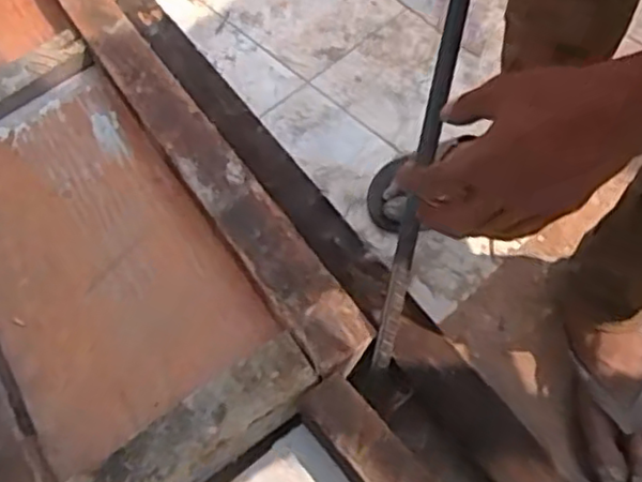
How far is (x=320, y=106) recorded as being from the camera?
1.027m

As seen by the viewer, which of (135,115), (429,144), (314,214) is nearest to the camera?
(429,144)

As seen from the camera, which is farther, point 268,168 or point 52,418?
point 268,168

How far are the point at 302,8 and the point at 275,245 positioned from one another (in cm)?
52.5

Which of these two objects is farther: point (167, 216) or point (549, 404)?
point (167, 216)

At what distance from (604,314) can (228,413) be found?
397mm

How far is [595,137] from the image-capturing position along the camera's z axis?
41.8 centimetres

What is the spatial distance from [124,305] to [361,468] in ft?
1.130

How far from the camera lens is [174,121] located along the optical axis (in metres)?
0.876

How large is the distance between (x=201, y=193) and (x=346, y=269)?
198 millimetres

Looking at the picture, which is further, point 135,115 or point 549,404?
point 135,115

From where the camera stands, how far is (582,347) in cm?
77.1

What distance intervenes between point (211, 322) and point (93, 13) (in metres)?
0.519

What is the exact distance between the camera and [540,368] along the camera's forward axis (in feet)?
2.699

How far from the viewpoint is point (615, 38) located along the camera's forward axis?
2.285 ft

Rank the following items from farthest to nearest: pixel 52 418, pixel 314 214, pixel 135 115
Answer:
pixel 135 115
pixel 314 214
pixel 52 418

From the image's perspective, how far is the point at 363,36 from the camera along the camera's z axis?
1.098 meters

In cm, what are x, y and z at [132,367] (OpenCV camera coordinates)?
(-21.0, 13.8, 78.1)

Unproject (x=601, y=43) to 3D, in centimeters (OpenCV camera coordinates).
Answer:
(27.7, -19.7, 69.4)

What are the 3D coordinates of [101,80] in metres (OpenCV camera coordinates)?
(-0.325, -0.236, 0.993)

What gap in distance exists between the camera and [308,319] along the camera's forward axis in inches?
29.20

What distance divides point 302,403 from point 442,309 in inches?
9.50

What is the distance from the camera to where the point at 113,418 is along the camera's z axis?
2.453ft
